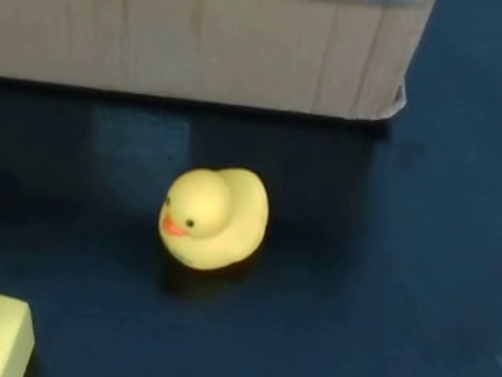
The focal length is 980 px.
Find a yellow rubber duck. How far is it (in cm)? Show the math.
Position in the image: (214, 209)
Endpoints: (161, 220), (268, 220)
Size in the image = 268 - 161 = 107 px
Actual size ≈ 4.9 cm
Distance = focal length * actual size / size in the image = 980 * 4.9 / 107 = 44.9 cm
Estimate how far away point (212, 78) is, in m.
0.48
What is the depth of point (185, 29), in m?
0.45
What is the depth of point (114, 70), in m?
0.48
